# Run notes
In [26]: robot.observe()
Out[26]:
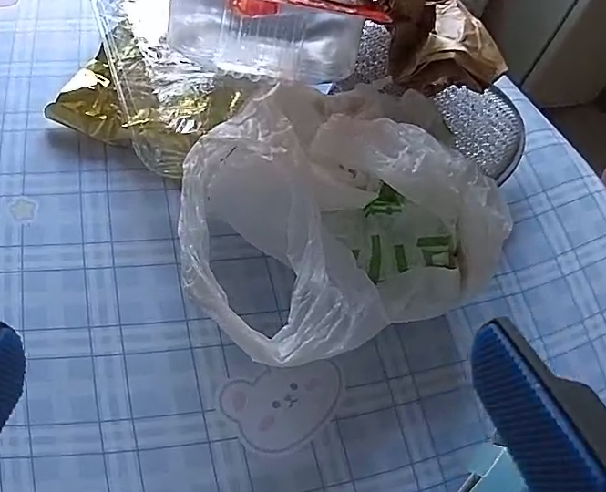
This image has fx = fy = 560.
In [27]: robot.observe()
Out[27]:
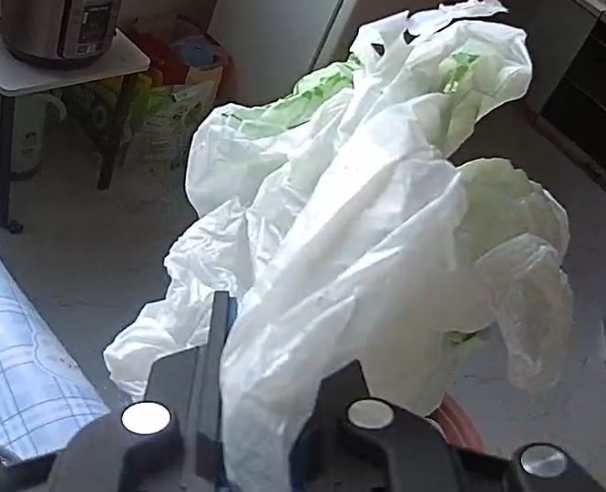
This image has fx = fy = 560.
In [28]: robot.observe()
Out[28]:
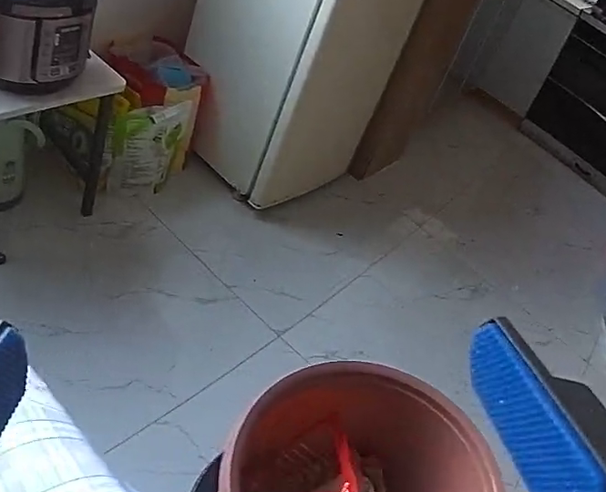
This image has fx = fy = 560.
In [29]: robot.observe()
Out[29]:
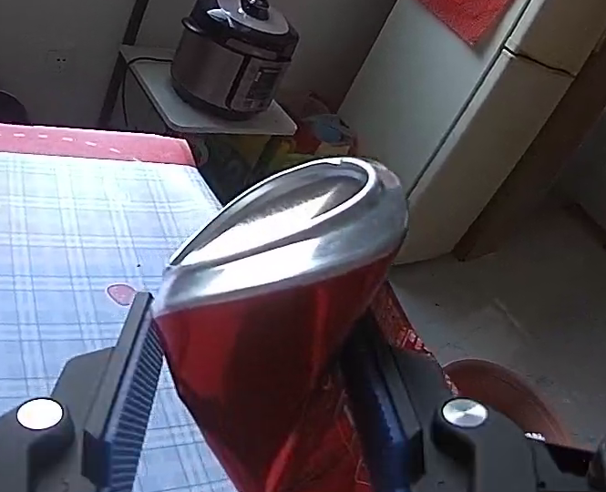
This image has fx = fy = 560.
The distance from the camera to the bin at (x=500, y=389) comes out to 680 mm.
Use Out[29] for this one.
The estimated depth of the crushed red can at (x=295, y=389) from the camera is 97 mm.
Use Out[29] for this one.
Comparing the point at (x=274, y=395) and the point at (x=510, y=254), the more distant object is the point at (x=510, y=254).
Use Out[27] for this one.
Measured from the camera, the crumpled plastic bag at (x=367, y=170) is 108 mm away.
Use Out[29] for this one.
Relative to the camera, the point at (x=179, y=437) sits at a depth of 406 mm.
